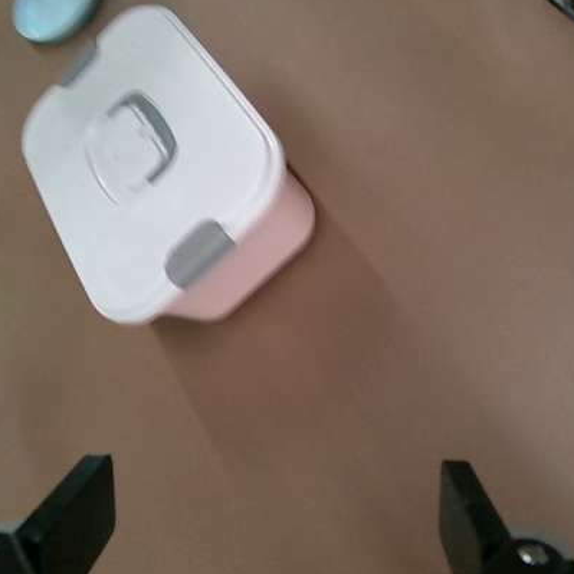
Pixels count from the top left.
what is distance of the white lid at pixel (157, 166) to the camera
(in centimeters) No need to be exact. 54 centimeters
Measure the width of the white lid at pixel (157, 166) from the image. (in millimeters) 234 millimeters
